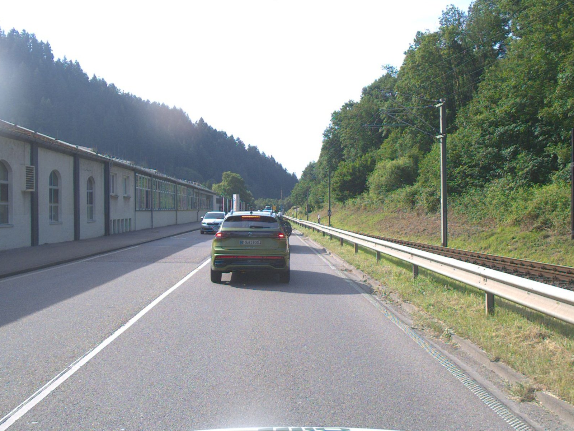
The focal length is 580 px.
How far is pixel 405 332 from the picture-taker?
25.1 feet

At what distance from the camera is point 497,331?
699 centimetres

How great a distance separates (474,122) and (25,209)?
32.3 metres

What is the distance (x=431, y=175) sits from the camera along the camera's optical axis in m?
48.6

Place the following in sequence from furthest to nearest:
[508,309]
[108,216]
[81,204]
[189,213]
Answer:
[189,213], [108,216], [81,204], [508,309]

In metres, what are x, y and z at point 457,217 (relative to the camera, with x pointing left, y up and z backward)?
(-13.14, -0.13, -45.06)

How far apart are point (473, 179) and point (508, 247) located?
16.0 m

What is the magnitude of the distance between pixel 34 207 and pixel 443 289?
17137 mm

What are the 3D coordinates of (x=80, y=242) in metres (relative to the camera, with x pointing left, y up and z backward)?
(9.58, -1.19, -26.72)

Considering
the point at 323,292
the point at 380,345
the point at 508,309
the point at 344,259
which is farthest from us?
the point at 344,259

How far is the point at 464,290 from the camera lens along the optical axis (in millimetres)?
10227

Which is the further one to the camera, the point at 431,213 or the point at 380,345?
the point at 431,213

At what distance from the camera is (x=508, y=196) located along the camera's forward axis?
1573 inches

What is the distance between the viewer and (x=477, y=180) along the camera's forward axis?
145ft

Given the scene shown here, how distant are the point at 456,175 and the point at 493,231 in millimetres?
11329

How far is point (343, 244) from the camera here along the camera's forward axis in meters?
24.0

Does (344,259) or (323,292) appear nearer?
(323,292)

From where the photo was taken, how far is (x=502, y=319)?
7.31 meters

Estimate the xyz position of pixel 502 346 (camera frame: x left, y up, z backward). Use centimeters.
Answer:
(-232, -134, -632)

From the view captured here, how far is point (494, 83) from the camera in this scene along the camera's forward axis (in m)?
43.8

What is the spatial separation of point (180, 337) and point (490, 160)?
38.7 metres

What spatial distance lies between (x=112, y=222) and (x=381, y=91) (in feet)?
55.6

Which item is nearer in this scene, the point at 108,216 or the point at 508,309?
the point at 508,309
